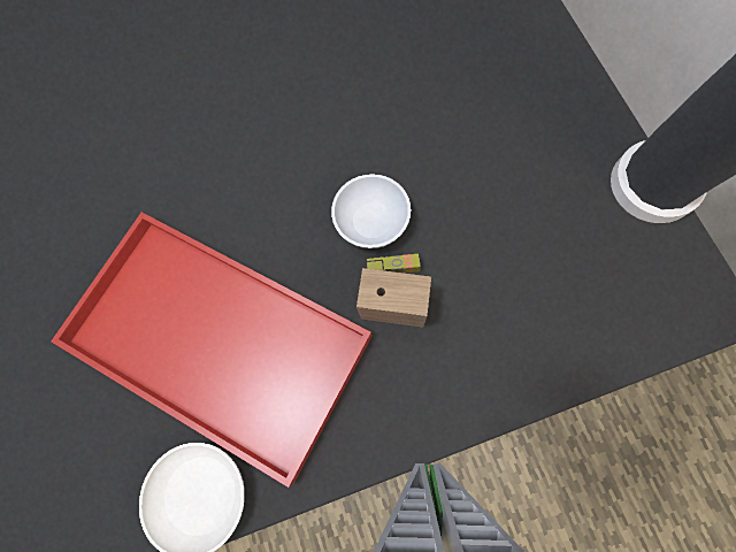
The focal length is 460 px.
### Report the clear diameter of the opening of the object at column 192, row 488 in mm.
91 millimeters

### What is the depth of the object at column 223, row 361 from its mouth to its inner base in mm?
18 millimeters

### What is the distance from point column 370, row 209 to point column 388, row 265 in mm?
72 millimeters

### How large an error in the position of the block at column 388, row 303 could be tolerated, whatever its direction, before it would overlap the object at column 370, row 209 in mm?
31 millimeters

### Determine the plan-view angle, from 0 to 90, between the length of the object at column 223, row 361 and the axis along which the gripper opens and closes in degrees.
27 degrees

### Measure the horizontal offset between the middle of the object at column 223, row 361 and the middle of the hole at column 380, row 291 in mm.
175 millimeters

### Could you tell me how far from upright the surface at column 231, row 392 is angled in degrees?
90 degrees

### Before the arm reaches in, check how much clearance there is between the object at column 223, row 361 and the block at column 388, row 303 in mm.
10 millimeters

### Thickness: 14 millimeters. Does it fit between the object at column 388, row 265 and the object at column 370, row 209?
Nope

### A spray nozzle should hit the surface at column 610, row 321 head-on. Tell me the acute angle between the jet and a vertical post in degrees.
0 degrees

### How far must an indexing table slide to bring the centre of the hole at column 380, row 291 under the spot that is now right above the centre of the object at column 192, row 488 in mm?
250 millimeters

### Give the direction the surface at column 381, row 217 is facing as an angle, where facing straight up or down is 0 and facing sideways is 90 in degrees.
0 degrees

